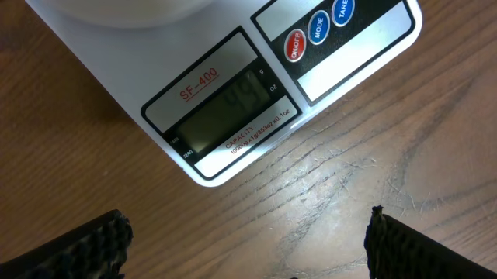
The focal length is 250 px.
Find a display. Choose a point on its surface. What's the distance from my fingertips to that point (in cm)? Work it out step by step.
Where the fingertips would meet: at (247, 228), depth: about 9.5 cm
Display: at (231, 108), depth: about 13.6 cm
Forward = object depth - fingertip depth = 13.6 - 9.5 = 4.1 cm
Right of the fingertips: about -0.9 cm
Down from the fingertips: about -5.0 cm
Distance = sqrt(forward^2 + right^2 + down^2) = sqrt(4.1^2 + (-0.9)^2 + (-5.0)^2) = 6.5 cm
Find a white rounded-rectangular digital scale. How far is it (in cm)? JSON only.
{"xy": [221, 78], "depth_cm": 13.0}
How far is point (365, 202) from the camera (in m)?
0.17
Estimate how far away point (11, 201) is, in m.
0.17
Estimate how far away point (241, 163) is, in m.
0.15
